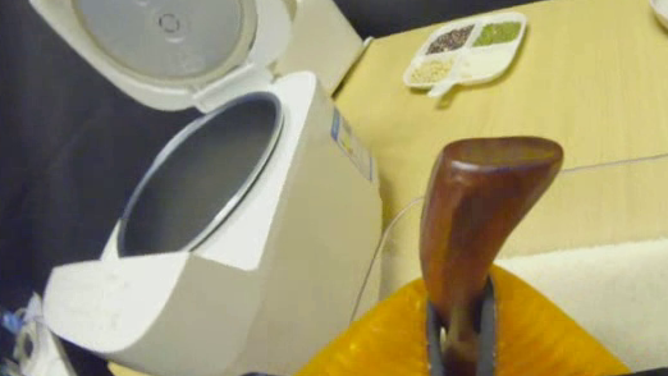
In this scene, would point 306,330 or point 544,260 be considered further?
point 544,260

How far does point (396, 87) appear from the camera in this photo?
1.928 feet

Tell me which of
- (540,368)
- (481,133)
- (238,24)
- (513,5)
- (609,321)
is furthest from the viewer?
(513,5)

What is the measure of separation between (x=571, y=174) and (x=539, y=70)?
192 millimetres

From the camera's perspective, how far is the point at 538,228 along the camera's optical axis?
296mm

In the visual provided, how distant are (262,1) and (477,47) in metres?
0.343

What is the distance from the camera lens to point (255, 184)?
0.865 feet

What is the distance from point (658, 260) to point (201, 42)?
0.424m

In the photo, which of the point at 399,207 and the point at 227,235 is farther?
the point at 399,207

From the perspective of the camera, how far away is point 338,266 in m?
0.288

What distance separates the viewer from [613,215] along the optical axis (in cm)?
25.9

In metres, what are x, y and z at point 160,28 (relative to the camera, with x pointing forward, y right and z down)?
(0.335, -0.172, -0.152)

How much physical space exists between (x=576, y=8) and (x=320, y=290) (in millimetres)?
547

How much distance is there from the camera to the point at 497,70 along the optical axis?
45.6cm

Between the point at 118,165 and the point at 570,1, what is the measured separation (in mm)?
1024

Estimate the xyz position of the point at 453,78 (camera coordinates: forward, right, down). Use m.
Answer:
(0.498, 0.152, -0.160)

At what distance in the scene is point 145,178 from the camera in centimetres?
39.9

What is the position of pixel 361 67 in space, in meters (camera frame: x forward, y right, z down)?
(0.708, 0.044, -0.243)

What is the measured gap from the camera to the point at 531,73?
0.432 meters

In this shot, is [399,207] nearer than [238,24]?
No

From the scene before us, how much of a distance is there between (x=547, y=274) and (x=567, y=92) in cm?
23.9

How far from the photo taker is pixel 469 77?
48.1 cm

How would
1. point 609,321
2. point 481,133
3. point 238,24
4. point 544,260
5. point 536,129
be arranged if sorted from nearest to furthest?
point 609,321 < point 544,260 < point 238,24 < point 536,129 < point 481,133
